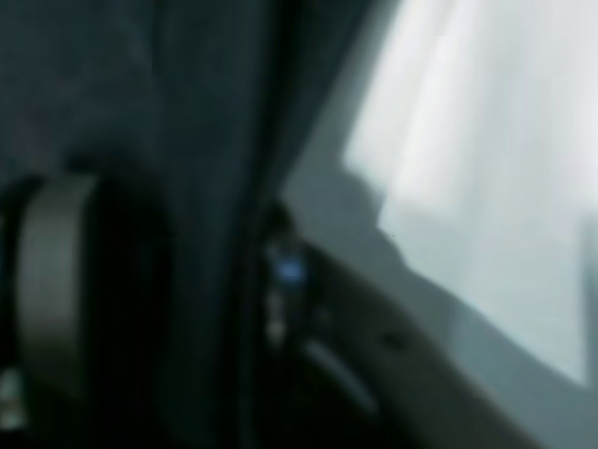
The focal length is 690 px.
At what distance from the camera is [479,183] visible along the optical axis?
103 mm

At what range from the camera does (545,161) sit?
99 mm

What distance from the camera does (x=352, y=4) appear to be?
96 mm

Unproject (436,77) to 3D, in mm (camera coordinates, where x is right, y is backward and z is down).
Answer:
(18, -102, -20)

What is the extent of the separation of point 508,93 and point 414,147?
0.01m

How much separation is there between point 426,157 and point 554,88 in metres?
0.02

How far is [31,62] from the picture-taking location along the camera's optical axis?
11.5 cm

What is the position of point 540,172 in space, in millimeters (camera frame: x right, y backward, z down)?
(31, -100, -6)

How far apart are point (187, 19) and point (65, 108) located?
2.7 cm

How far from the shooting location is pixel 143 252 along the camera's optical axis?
0.11 m

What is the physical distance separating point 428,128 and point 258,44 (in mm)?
27

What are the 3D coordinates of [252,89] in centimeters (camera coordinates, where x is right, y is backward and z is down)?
(-0.7, -9.8, -1.9)

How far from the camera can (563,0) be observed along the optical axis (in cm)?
9.5

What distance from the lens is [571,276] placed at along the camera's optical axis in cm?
10.1

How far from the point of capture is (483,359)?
0.11m

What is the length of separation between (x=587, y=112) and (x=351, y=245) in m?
0.03

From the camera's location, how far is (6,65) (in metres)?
0.12
